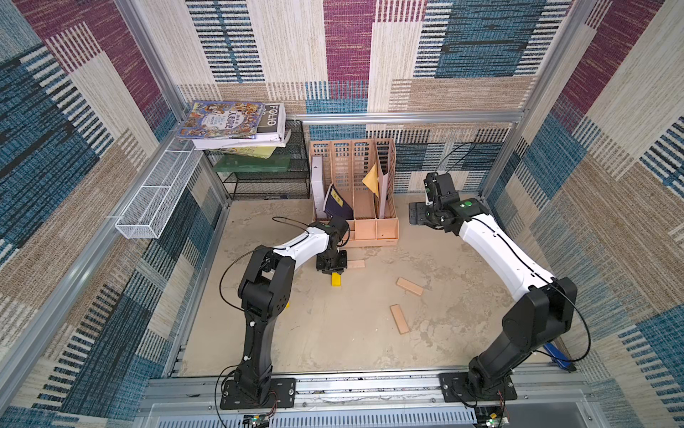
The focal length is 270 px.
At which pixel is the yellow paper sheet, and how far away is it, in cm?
(371, 179), 92.3 cm
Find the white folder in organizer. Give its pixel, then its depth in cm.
(317, 179), 99.3 cm
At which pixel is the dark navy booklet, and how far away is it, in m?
(333, 200), 1.050 m
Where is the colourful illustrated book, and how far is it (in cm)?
(212, 123), 81.9 cm
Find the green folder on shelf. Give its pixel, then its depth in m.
(241, 163), 0.991 m
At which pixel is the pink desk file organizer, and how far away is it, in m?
(364, 178), 0.922 m
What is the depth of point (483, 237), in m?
0.539
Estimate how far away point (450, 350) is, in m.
0.821
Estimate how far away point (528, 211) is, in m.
0.985
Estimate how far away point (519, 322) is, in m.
0.476
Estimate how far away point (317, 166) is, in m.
1.039
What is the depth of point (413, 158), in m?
1.130
